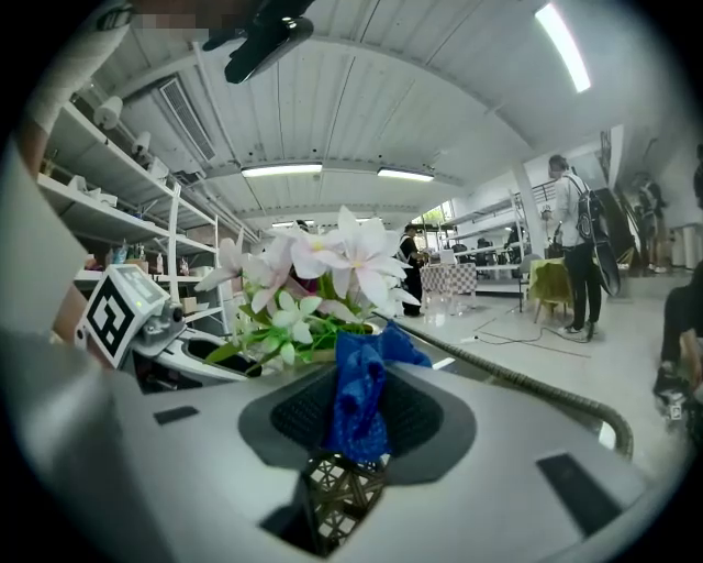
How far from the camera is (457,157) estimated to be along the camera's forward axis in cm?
258.7

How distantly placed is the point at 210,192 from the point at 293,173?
5.133 ft

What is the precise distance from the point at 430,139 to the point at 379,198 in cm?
227.9

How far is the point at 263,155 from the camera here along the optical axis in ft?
6.831

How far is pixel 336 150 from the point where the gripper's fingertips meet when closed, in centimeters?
310.9

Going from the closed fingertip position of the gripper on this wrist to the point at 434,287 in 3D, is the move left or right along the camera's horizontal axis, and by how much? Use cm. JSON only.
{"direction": "right", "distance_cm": 132.5}

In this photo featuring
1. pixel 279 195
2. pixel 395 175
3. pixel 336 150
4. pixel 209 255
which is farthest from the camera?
pixel 279 195

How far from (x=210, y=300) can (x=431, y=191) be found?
5.410m

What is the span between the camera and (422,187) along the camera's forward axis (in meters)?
3.829

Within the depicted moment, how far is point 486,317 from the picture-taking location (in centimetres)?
193.5

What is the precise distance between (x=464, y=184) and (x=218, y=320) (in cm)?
593.1

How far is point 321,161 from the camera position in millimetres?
2498

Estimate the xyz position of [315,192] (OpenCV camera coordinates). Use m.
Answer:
(-0.961, -2.014, 3.604)

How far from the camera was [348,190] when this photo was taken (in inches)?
146.88

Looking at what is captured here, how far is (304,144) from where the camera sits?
2079mm

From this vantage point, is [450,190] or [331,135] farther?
[450,190]

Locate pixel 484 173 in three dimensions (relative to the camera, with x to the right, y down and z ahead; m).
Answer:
(3.091, -2.537, 3.004)

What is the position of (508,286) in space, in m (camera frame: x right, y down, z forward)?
(3.098, 0.164, 2.702)

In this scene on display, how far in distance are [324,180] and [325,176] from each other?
15.8 centimetres

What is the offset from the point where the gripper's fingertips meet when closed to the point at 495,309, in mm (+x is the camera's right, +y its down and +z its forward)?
(2202, 437, 2039)

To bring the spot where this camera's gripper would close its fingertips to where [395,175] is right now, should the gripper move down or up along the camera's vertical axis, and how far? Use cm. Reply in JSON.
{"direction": "up", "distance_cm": 192.4}

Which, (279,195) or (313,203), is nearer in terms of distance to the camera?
(279,195)

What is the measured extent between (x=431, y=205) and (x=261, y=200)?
4.873m

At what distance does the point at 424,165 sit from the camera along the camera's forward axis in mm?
2924

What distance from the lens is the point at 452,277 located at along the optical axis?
2.293 metres

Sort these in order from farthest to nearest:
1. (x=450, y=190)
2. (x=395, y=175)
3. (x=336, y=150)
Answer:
(x=450, y=190) > (x=395, y=175) > (x=336, y=150)

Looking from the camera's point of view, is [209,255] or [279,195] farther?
[279,195]
